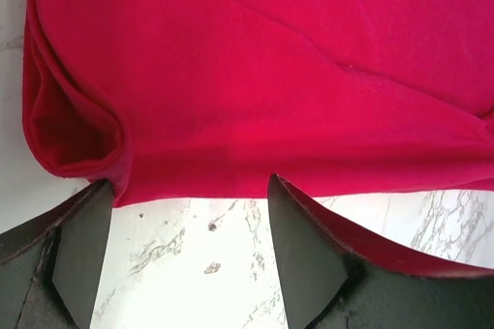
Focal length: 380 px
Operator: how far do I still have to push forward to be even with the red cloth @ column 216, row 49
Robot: 7.2cm
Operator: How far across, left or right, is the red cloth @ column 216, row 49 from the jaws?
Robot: 1.4cm to the right
